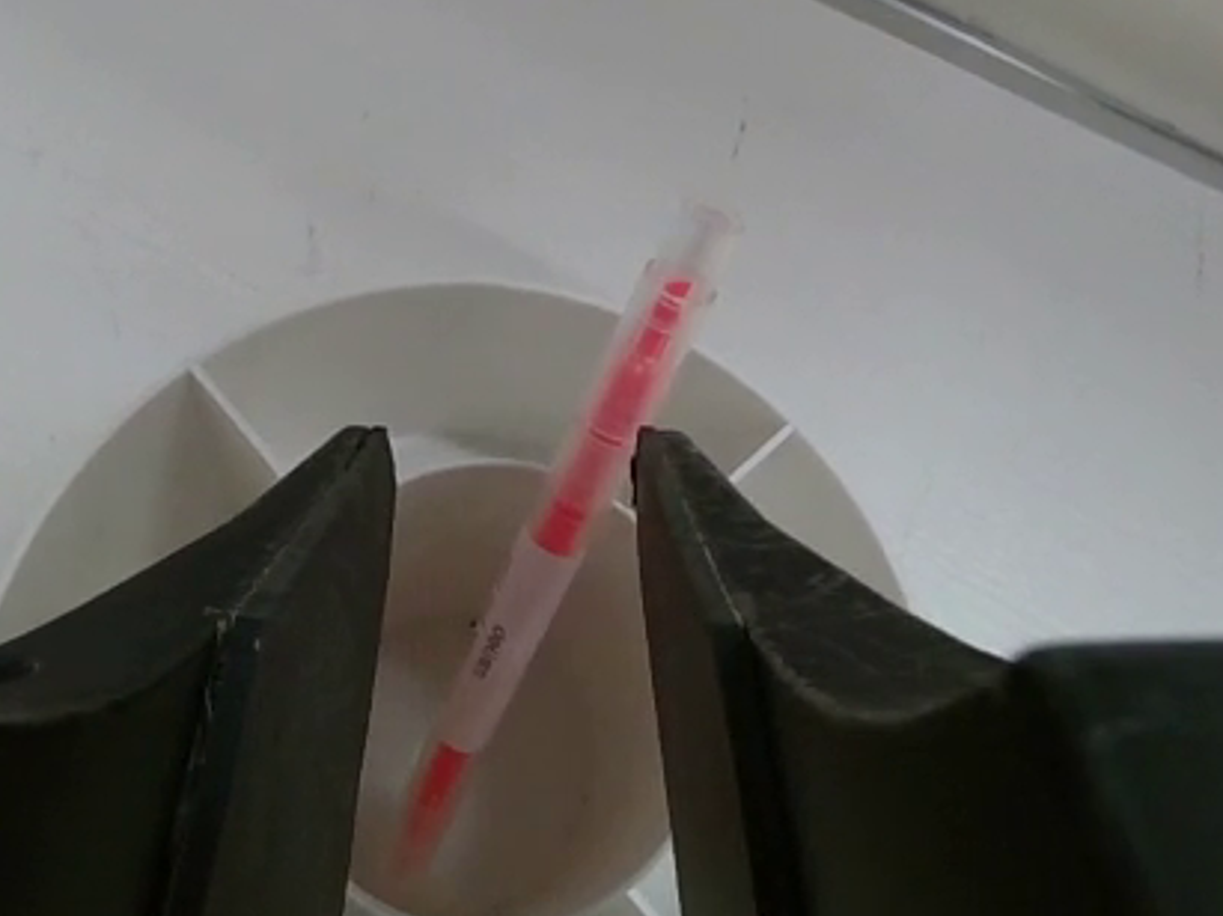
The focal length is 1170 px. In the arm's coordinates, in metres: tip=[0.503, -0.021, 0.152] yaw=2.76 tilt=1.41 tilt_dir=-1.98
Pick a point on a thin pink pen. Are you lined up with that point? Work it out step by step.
Thin pink pen: pixel (581, 486)
Going straight down, the gripper lands at: (489, 524)
Offset right in the picture ≈ 0.011 m
Offset up in the picture ≈ 0.000 m
Picture right, in the arm's axes = (cos(yaw), sin(yaw)) = (cos(2.76), sin(2.76)) = (-0.928, 0.372)
Picture up, in the arm's axes = (-sin(yaw), cos(yaw)) = (-0.372, -0.928)
Move = offset right × picture right + offset up × picture up = 0.011 × (-0.928, 0.372) + 0.000 × (-0.372, -0.928) = (-0.010, 0.004) m
Target = tip + move = (0.503, -0.021) + (-0.010, 0.004) = (0.493, -0.017) m
Length of the move = √((-0.010)² + 0.004²) = 0.011 m
Lined up (within 0.02 m)? 0.011 < 0.02, so yes
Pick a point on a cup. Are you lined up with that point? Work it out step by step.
Cup: pixel (165, 456)
Going straight down, the gripper lands at: (489, 524)
Offset right in the picture ≈ -0.052 m
Offset up in the picture ≈ 0.017 m
Picture right, in the arm's axes = (cos(yaw), sin(yaw)) = (cos(2.76), sin(2.76)) = (-0.928, 0.372)
Picture up, in the arm's axes = (-sin(yaw), cos(yaw)) = (-0.372, -0.928)
Move = offset right × picture right + offset up × picture up = -0.052 × (-0.928, 0.372) + 0.017 × (-0.372, -0.928) = (0.042, -0.035) m
Target = tip + move = (0.503, -0.021) + (0.042, -0.035) = (0.545, -0.056) m
Length of the move = √(0.042² + (-0.035)²) = 0.055 m
Lined up (within 0.02 m)? 0.055 ≥ 0.02, so no
